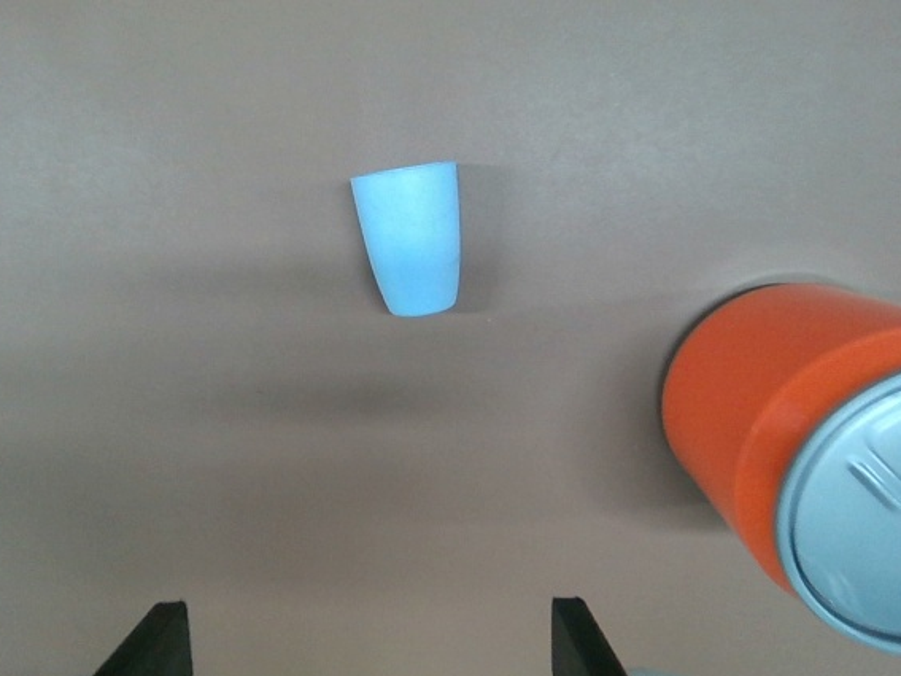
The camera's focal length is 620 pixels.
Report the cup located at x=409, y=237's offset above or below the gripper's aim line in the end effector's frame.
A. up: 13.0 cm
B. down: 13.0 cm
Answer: A
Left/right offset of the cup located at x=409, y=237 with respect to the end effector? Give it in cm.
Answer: right: 1.1 cm
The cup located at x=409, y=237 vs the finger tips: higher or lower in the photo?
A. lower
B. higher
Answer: B
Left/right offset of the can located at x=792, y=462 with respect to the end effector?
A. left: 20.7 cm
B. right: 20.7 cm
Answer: B
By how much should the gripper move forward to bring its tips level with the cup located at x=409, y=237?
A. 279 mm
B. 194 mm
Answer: A
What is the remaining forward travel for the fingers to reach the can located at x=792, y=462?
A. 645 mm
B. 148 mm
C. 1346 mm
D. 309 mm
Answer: B
